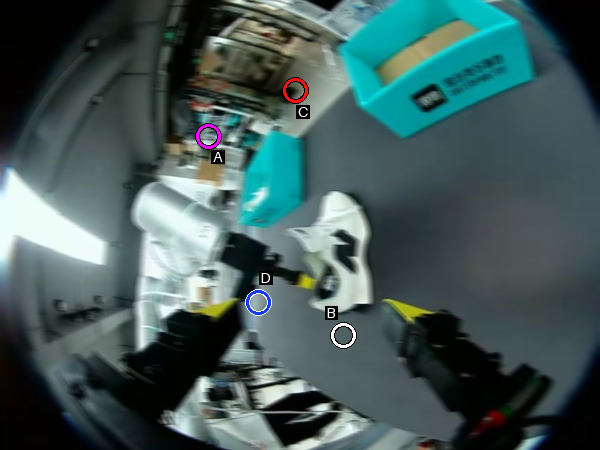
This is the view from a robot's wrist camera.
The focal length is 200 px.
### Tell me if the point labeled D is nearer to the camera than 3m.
Yes

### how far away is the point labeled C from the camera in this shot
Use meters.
Somewhere near 3.030m.

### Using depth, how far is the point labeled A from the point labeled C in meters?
That's roughly 1.951m.

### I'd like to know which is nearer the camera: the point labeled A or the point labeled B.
It's the point labeled B.

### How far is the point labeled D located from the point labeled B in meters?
Around 0.686m, point to point.

